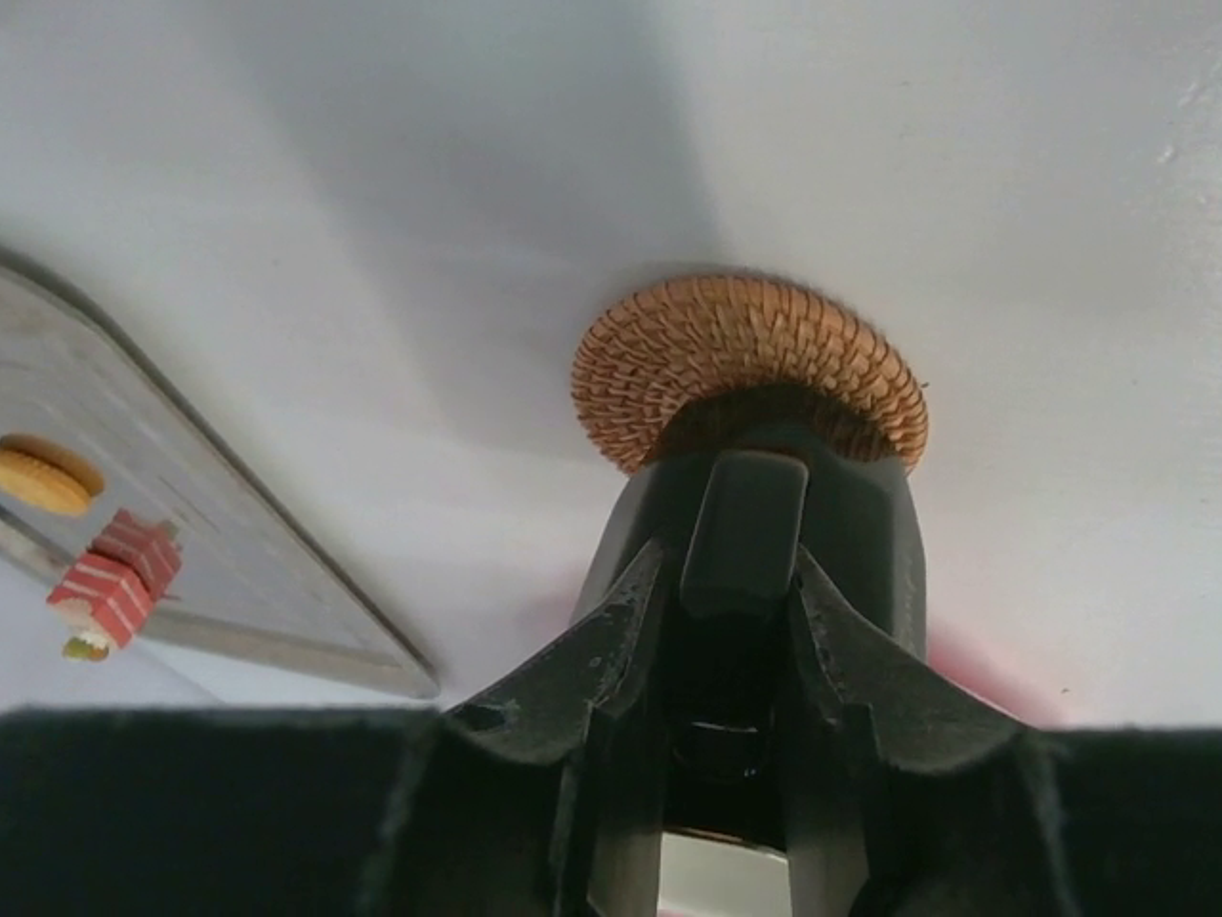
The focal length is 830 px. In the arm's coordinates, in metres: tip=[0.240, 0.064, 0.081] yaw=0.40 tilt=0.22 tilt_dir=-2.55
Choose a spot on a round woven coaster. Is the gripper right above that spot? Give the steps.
Round woven coaster: pixel (709, 335)
Going straight down, the gripper lands at: (794, 296)
Error right in the picture ≈ -0.020 m
Error up in the picture ≈ -0.014 m
Picture right, in the arm's axes = (cos(yaw), sin(yaw)) = (cos(0.40), sin(0.40)) = (0.921, 0.389)
Picture up, in the arm's axes = (-sin(yaw), cos(yaw)) = (-0.389, 0.921)
Move = error right × picture right + error up × picture up = -0.020 × (0.921, 0.389) + (-0.014) × (-0.389, 0.921) = (-0.013, -0.021) m
Goal = tip + move = (0.240, 0.064) + (-0.013, -0.021) = (0.227, 0.043) m
Length of the move = √((-0.013)² + (-0.021)²) = 0.025 m
Lined up (within 0.02 m)? 0.025 ≥ 0.02, so no
